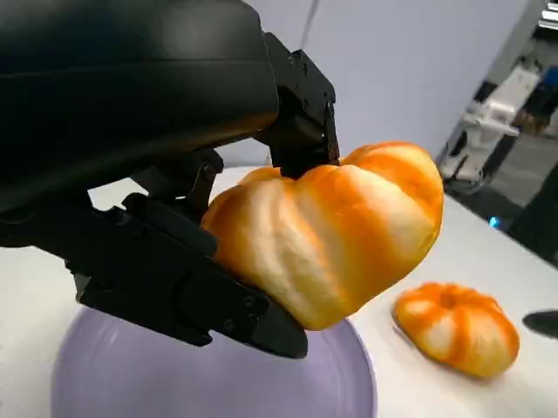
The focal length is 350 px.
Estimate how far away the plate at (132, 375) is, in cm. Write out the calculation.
Real size ≈ 19.0 cm
Edge pixels: (56, 362), (370, 362)
Size in pixels = 370 - 56 = 314 px
Depth = focal length * real size / size in pixels = 350 * 19.0 / 314 = 21.2 cm
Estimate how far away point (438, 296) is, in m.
0.310
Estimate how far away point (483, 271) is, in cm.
42.9
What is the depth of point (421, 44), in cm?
52.3
